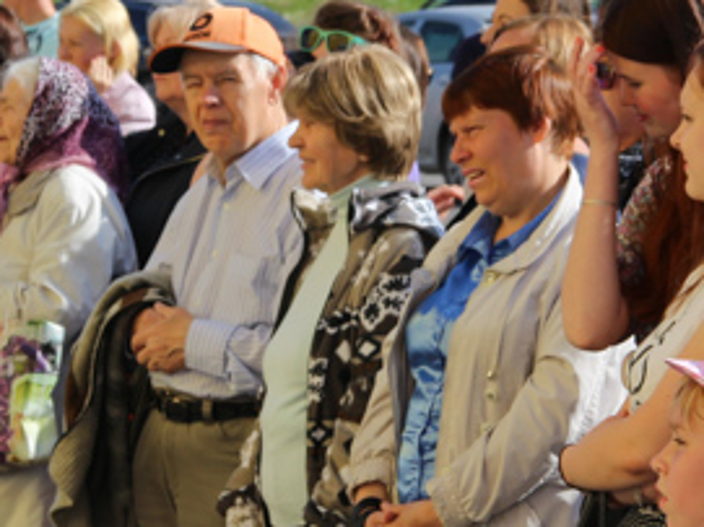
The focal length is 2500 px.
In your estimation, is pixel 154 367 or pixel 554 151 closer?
pixel 554 151

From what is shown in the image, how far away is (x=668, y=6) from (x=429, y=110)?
23.2 m

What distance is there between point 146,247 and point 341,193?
5.27ft

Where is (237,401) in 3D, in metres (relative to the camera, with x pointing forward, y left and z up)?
(6.00, 0.28, -0.33)

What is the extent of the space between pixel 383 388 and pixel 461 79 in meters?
0.65

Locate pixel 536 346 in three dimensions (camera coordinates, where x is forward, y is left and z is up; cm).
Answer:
(487, -36, -16)

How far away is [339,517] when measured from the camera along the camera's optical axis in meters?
5.30

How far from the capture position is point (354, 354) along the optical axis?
534 cm

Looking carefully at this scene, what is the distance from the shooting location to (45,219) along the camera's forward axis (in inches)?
264

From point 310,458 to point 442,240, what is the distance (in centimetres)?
60

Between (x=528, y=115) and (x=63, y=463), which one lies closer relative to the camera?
(x=528, y=115)

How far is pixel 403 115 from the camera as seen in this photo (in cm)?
576

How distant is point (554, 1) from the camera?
7330 mm

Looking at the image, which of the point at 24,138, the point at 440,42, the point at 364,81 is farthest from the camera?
the point at 440,42

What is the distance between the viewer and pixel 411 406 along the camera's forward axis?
16.6 feet

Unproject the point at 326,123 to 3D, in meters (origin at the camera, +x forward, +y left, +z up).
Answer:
(5.65, 0.06, 0.32)

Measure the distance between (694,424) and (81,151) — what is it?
11.5 ft

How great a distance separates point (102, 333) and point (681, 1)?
197 centimetres

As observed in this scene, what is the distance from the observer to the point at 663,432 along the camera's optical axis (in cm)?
414

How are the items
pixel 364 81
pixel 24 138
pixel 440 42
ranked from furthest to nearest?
pixel 440 42, pixel 24 138, pixel 364 81

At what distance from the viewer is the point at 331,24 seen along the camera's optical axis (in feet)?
25.0

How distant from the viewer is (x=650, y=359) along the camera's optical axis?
429 cm
